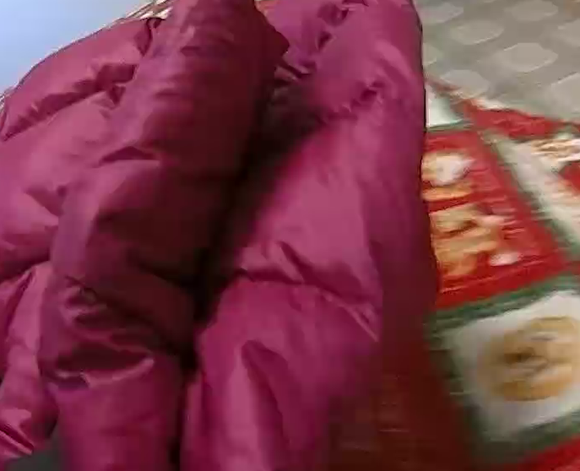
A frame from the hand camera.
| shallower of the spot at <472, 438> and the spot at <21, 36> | spot at <472, 438> |
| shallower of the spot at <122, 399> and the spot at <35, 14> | spot at <122, 399> |
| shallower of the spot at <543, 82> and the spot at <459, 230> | spot at <459, 230> |
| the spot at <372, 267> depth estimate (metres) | 0.079 |
